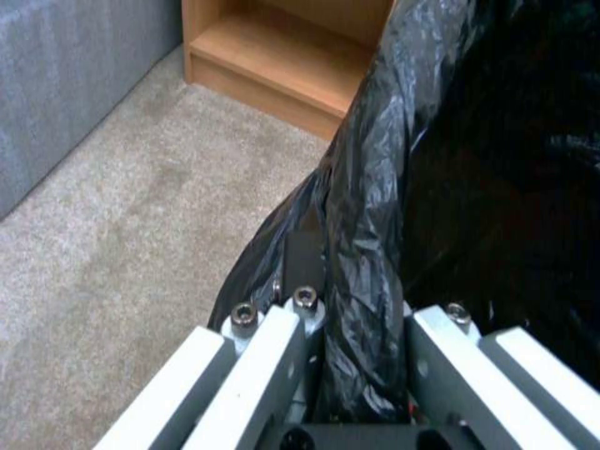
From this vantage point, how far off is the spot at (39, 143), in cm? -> Approximately 42.8 cm.
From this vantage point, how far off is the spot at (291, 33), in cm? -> Approximately 73.8 cm.
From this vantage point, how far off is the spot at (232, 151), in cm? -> Approximately 57.8 cm.
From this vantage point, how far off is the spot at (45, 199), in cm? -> Approximately 44.1 cm.
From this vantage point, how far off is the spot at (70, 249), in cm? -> Approximately 40.9 cm.
